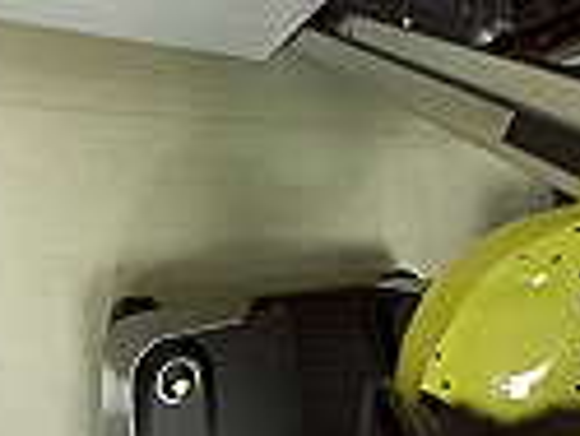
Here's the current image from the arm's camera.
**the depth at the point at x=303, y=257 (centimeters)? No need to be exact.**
about 95 cm

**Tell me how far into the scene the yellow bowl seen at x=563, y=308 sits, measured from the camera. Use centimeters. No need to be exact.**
about 17 cm

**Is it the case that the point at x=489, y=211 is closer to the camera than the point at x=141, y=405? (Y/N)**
N

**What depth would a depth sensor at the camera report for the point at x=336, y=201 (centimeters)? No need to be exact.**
about 100 cm

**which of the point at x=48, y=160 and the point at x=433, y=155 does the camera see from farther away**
the point at x=433, y=155

